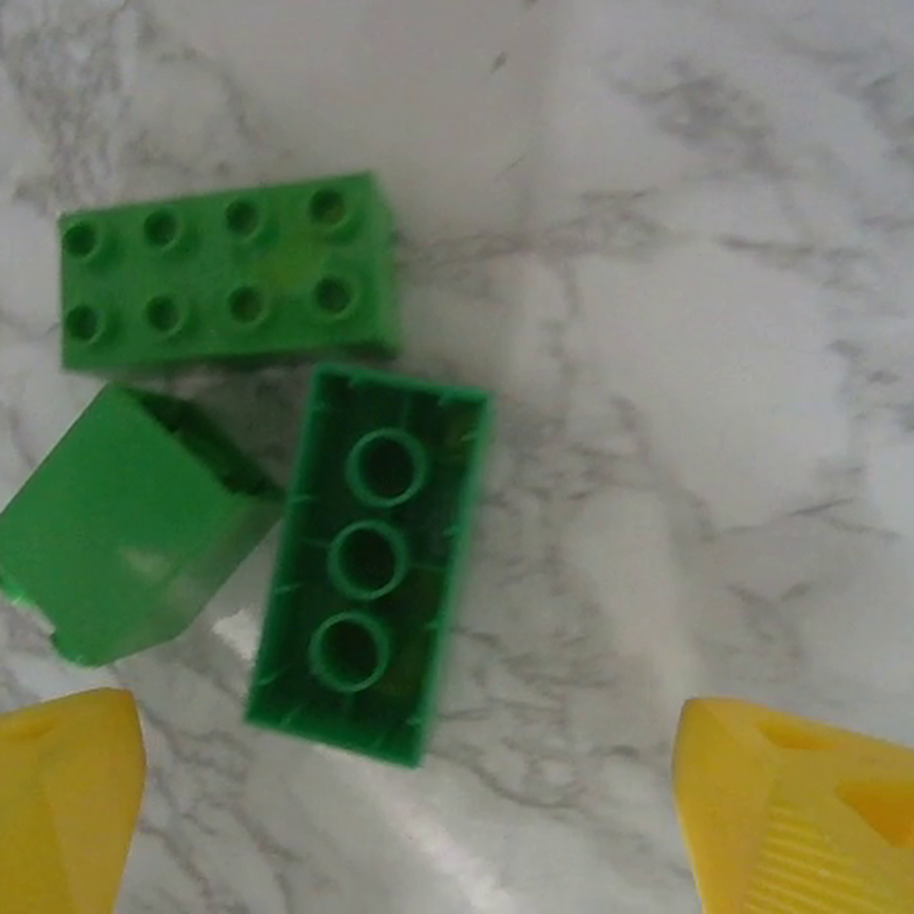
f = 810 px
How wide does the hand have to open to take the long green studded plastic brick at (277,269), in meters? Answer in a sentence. In reality, the long green studded plastic brick at (277,269) is 0.030 m wide.
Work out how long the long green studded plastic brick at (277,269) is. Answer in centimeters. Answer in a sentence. End to end, the long green studded plastic brick at (277,269) spans about 6.3 cm.
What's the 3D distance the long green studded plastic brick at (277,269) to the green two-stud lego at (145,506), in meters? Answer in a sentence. In the real scene, the long green studded plastic brick at (277,269) and the green two-stud lego at (145,506) are separated by 0.048 m, point to point.
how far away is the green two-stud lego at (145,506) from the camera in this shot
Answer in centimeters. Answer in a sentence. The z-distance from the camera to the green two-stud lego at (145,506) is 13.6 cm.
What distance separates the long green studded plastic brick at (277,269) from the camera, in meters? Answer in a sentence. Looking through the camera, the long green studded plastic brick at (277,269) is about 0.147 m away.
